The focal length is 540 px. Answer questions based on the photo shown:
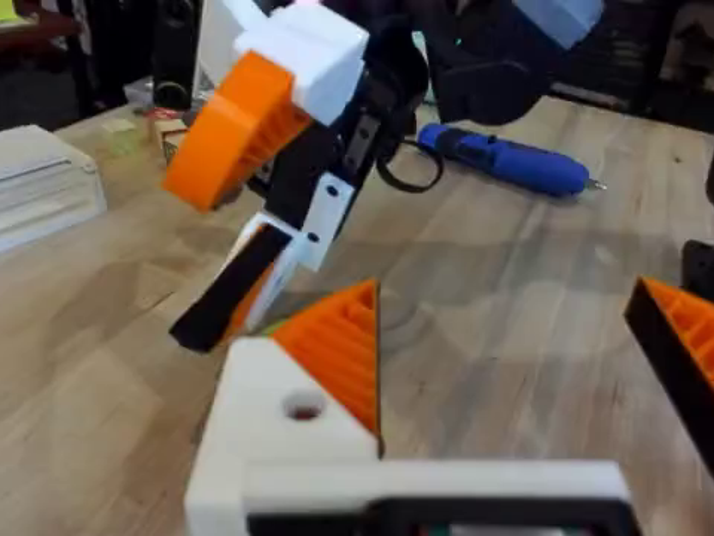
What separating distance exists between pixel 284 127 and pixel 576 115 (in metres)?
0.768

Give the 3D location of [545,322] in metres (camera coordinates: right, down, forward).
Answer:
(0.154, 0.045, 0.438)

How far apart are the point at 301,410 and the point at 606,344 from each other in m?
0.363

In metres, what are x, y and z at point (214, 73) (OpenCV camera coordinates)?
(-0.086, -0.118, 0.335)

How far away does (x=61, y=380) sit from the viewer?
35.7cm

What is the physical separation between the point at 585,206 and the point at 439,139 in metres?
0.188

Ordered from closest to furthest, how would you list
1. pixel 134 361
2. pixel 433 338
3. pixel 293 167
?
pixel 293 167, pixel 134 361, pixel 433 338

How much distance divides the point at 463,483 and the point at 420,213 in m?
0.471

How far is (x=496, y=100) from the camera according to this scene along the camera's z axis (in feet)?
1.045

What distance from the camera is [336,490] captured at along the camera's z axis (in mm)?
104

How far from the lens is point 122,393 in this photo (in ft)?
1.152

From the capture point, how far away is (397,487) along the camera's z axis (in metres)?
0.104

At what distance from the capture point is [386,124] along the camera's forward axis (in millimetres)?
277

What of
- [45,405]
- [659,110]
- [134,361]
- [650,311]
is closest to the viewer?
[650,311]

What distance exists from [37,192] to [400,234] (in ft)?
1.082

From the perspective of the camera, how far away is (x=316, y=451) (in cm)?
11.2

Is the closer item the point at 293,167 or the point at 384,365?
the point at 293,167

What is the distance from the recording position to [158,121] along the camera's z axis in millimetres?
625

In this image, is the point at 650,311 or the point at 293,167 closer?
the point at 650,311

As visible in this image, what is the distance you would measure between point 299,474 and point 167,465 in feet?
0.783

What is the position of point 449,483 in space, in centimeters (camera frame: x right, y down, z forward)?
(1.8, 4.2, 10.4)

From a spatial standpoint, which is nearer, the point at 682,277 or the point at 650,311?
the point at 650,311

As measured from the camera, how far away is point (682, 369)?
0.428 feet
